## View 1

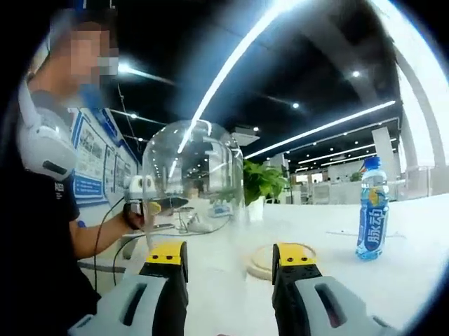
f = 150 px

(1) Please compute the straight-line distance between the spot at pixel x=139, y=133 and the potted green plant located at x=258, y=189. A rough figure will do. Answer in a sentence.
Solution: The potted green plant located at x=258, y=189 lies at a distance from the spot at pixel x=139, y=133 of about 4.5 m.
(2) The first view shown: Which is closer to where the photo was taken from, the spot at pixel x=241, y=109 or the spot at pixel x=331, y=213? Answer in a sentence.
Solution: Between the spot at pixel x=241, y=109 and the spot at pixel x=331, y=213, the one that comes first in depth is the spot at pixel x=331, y=213.
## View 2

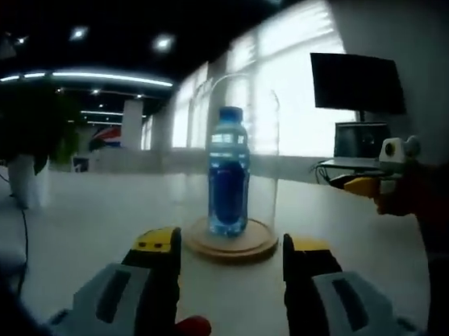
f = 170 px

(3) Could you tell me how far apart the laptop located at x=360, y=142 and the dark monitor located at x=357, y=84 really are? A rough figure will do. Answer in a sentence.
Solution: A straight line from the laptop located at x=360, y=142 to the dark monitor located at x=357, y=84 would be 0.4 m long.
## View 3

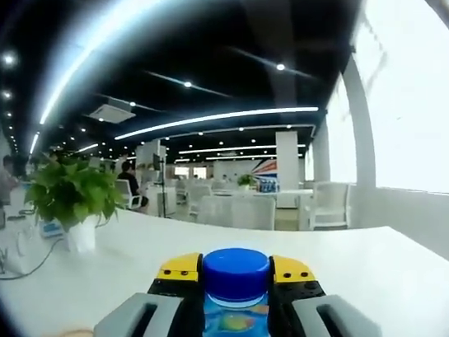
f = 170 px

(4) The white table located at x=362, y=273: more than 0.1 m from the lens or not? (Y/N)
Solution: Y
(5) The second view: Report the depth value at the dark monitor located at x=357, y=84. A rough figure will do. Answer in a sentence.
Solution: From the lens, the dark monitor located at x=357, y=84 is about 0.7 m away.
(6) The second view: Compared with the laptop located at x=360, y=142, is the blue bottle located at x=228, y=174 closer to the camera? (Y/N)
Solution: Y
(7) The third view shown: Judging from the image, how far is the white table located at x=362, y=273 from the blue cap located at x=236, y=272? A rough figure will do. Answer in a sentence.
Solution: Measured point to point, the white table located at x=362, y=273 and the blue cap located at x=236, y=272 are 0.5 m apart.
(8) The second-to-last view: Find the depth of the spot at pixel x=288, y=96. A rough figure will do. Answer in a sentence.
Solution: The spot at pixel x=288, y=96 appears at a camera distance of 1.5 m.
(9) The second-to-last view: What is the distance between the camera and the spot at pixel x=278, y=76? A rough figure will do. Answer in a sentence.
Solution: Looking through the camera, the spot at pixel x=278, y=76 is about 1.5 m away.
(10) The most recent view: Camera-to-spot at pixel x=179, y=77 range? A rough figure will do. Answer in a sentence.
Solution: The spot at pixel x=179, y=77 is at a depth of 2.7 m.
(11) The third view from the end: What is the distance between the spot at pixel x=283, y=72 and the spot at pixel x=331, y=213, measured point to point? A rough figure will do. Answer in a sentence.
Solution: The straight-line distance between the spot at pixel x=283, y=72 and the spot at pixel x=331, y=213 is 2.5 m.
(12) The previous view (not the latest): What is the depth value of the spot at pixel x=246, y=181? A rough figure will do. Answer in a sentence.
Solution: Relative to the camera, the spot at pixel x=246, y=181 sits at a depth of 0.3 m.
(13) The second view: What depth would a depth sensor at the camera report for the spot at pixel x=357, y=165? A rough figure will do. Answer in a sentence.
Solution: The estimated depth of the spot at pixel x=357, y=165 from the camera is 0.6 m.
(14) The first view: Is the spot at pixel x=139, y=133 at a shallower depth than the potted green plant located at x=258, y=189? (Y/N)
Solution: N
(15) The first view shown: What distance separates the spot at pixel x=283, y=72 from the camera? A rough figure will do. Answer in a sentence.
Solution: As far as I can tell, the spot at pixel x=283, y=72 is 2.1 m from the camera.
